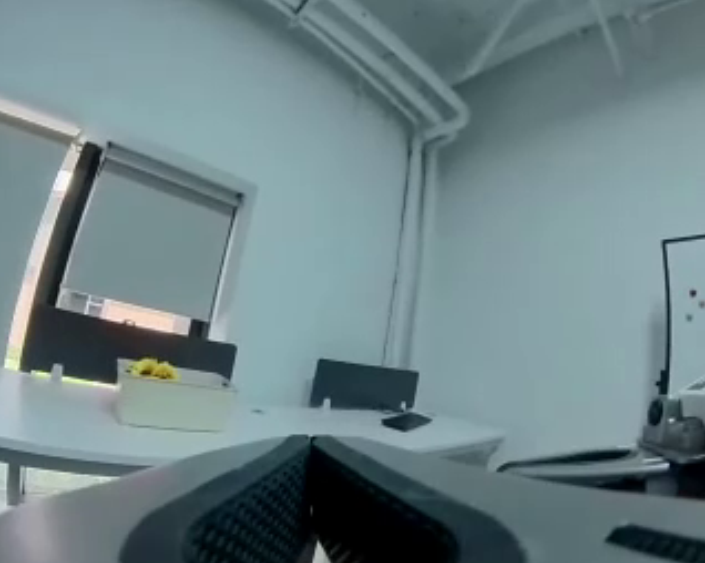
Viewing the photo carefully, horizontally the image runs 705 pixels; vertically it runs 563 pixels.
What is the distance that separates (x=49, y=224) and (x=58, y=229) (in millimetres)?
43

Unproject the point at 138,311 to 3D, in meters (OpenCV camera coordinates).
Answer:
(-0.989, 0.145, 1.364)

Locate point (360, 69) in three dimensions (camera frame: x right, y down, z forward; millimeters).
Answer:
(77, -1318, 1888)

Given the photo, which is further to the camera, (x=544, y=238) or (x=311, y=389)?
(x=544, y=238)

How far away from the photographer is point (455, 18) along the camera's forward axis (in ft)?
7.088

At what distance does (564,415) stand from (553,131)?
1.731 meters

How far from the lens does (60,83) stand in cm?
92.2

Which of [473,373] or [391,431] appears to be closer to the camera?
[391,431]

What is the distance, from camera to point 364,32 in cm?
195.2

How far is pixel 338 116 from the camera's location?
6.404ft

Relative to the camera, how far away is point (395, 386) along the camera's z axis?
1.936m

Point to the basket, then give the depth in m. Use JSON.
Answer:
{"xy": [176, 402], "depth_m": 0.814}

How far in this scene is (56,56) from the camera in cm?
89.6

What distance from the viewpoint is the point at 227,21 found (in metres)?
1.459

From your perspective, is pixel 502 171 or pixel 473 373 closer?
pixel 473 373

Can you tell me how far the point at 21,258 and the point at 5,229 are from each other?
0.439ft

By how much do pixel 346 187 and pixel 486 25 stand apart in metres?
1.800

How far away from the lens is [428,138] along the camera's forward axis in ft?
7.736
